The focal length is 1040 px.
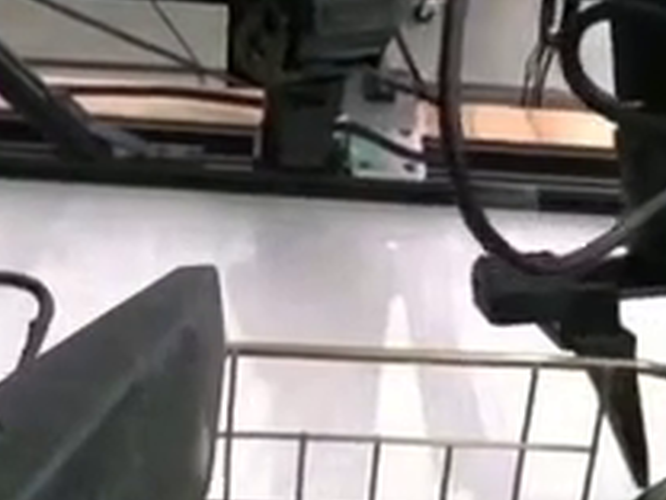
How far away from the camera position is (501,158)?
75.4 cm

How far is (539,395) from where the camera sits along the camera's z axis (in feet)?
1.78

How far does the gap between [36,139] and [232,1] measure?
342 mm

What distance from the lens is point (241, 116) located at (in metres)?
0.78

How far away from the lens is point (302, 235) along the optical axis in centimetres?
66.7

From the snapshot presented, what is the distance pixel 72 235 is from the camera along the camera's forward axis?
0.65 m

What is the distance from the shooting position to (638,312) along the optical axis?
0.61m

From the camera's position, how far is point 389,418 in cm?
52.3

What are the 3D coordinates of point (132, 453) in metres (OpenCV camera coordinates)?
(-0.015, 0.015, 0.081)

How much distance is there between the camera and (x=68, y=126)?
687 mm

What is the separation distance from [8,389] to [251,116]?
71.0cm

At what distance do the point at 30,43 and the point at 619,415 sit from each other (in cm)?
67.6

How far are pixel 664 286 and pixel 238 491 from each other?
0.20 meters

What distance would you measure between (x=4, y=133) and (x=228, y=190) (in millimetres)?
165

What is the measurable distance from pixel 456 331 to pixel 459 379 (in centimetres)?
4.3

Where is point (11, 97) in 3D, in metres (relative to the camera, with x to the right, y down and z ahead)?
(-0.208, -0.099, 0.676)

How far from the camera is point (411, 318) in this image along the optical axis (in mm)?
597

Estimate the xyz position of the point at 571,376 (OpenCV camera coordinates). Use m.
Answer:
(0.127, 0.066, 0.559)
